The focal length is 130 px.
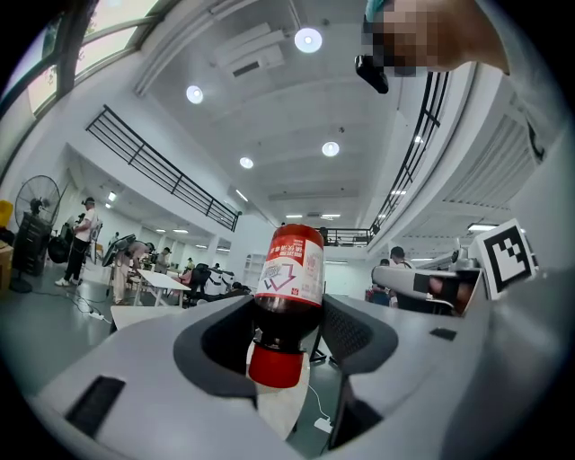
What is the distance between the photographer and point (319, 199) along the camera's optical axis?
7.025 metres

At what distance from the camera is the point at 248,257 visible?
492.2 centimetres

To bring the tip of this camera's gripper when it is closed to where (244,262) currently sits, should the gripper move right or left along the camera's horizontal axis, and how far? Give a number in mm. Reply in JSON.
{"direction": "left", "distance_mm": 1541}

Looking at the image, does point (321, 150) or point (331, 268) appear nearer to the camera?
point (321, 150)

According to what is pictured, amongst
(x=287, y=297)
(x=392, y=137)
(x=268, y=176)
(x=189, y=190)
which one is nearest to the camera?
(x=287, y=297)

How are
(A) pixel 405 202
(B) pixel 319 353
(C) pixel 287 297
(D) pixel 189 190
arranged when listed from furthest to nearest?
(D) pixel 189 190 > (A) pixel 405 202 > (B) pixel 319 353 > (C) pixel 287 297

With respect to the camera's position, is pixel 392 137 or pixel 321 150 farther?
pixel 321 150

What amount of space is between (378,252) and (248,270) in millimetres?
4779

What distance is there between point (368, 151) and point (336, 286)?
556.7 centimetres

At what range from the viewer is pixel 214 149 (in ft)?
14.217

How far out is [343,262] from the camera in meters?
5.709

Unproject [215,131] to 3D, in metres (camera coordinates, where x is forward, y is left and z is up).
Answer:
(3.955, 2.564, 3.536)

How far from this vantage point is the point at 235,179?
5.703 m

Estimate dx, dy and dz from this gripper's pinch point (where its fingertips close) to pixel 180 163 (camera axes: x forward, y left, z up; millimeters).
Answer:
(3152, 3228, 2064)

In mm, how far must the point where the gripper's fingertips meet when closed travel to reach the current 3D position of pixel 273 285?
27

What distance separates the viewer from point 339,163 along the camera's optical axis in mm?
4947

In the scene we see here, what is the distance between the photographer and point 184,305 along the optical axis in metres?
2.611

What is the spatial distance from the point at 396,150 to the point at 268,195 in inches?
241.43

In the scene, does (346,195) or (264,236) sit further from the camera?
(346,195)

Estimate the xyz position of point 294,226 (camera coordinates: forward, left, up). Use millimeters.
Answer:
(112, -7, 2)

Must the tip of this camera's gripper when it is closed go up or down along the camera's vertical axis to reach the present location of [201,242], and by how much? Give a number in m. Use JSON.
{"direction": "down", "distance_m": 0.508}

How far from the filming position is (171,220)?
12.059 ft

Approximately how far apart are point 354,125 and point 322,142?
1.253 metres

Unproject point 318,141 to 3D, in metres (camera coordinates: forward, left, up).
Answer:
(4.283, -1.161, 3.134)

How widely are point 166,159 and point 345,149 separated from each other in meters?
5.837

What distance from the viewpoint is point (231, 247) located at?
5214 millimetres

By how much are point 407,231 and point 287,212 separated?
253.56 inches
